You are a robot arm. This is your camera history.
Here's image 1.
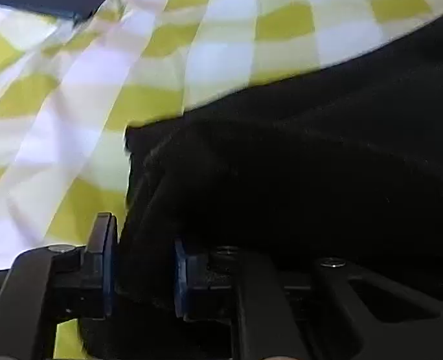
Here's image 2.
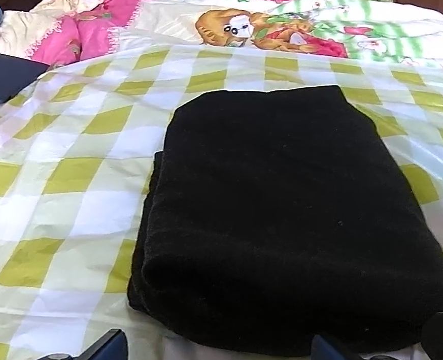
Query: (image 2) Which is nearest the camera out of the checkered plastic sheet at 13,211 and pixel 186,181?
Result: Pixel 186,181
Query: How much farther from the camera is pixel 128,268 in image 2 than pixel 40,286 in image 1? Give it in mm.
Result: 171 mm
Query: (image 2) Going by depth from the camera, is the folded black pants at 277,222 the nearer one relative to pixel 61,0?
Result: Yes
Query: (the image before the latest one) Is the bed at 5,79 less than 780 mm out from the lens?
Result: Yes
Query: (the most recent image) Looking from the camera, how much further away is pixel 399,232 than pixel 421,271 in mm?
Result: Around 30 mm
